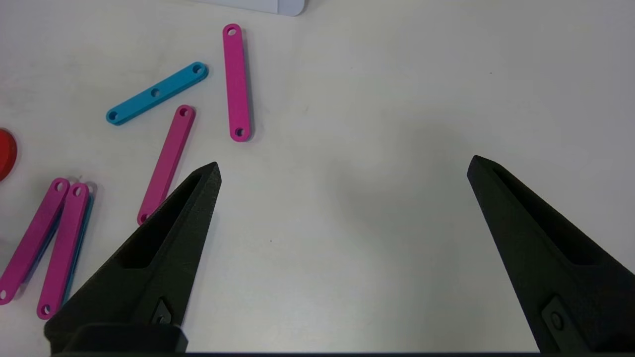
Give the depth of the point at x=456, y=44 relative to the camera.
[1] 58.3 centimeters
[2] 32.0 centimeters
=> 2
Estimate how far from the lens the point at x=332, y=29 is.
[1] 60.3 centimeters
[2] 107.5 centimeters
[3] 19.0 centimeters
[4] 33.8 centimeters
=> 4
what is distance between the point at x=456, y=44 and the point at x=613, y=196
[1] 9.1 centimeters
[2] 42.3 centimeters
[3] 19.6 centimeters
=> 3
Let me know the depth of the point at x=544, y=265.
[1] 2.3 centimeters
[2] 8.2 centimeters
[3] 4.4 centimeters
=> 2
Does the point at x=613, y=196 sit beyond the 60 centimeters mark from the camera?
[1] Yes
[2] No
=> 2
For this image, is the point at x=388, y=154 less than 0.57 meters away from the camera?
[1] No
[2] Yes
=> 2
